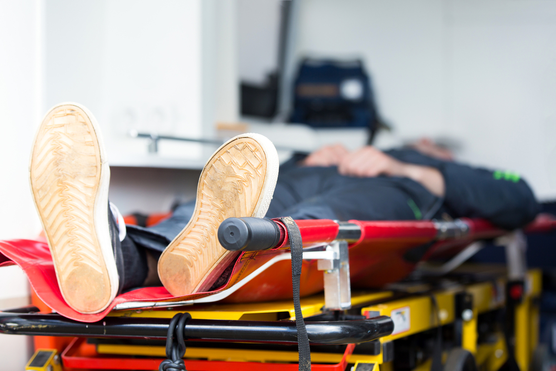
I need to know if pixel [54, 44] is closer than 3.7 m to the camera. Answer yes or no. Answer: yes
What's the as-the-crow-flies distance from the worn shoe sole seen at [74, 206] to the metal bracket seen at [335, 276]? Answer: That's roughly 0.46 m.
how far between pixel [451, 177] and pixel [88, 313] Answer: About 0.99 m, straight-line.
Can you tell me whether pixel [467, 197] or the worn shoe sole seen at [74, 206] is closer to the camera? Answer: Looks like the worn shoe sole seen at [74, 206].
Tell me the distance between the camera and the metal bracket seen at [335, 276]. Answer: Depth: 1.40 m.
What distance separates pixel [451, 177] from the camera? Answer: Around 1.96 m.
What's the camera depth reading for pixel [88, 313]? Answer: Approximately 1.34 m.
